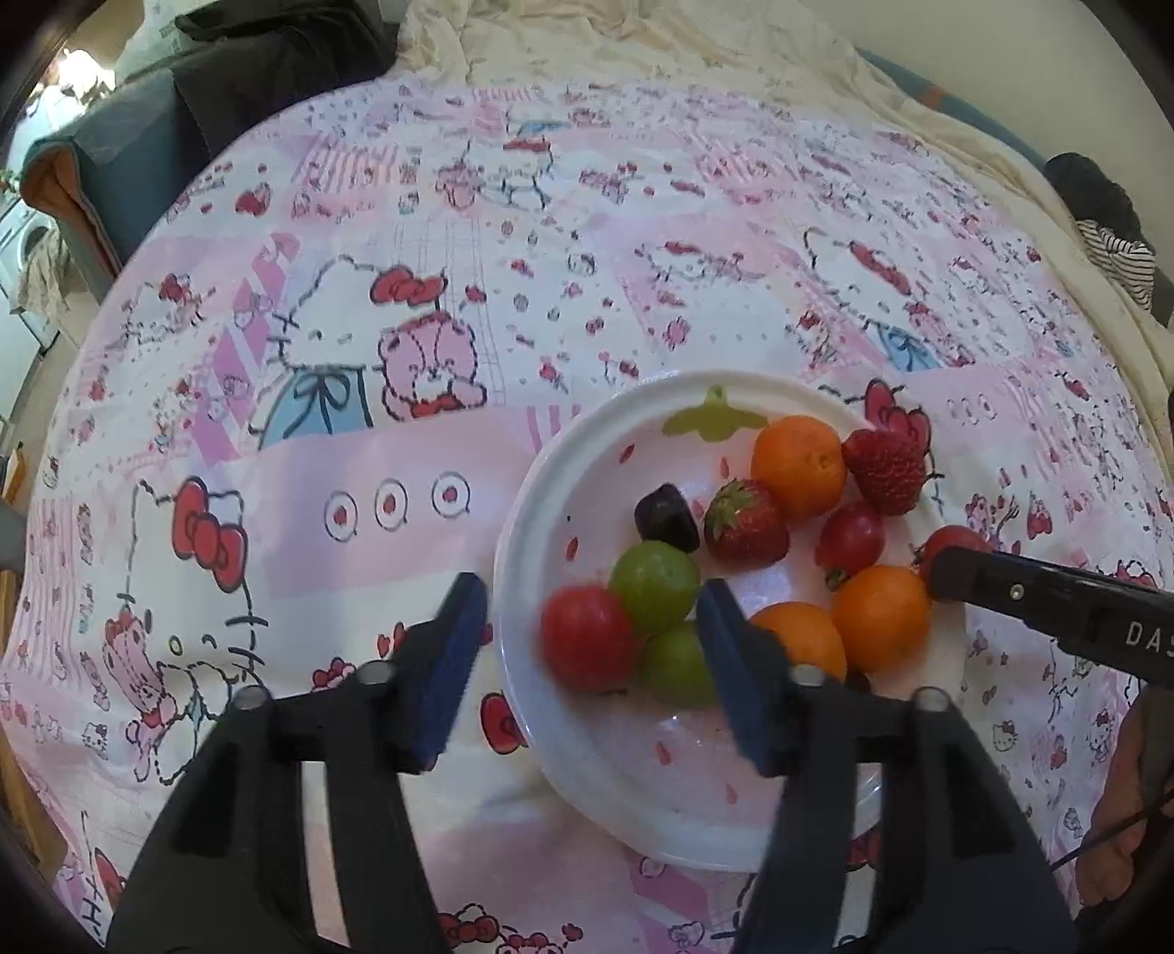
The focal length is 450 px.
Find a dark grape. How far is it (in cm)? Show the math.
Position in the image: (664, 517)
Edges: (640, 535), (691, 512)
Apparent size = √((691 - 640)² + (535 - 512)²) = 56 px
Real size ≈ 2.0 cm
Distance = focal length × real size / apparent size = 450 × 2.0 / 56 = 16.1 cm
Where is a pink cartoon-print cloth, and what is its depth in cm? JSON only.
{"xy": [412, 243], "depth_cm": 22.8}
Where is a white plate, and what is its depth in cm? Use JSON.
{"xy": [660, 800], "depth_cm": 11.6}
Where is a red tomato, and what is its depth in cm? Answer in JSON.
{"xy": [587, 638], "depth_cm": 12.6}
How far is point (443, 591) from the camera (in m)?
0.146
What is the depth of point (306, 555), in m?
0.140
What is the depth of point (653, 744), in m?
0.134
